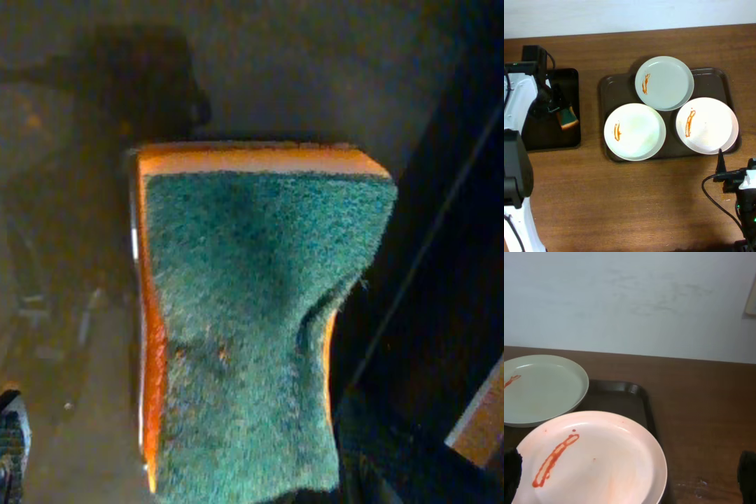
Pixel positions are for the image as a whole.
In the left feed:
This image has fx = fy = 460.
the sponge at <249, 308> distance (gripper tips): 3cm.
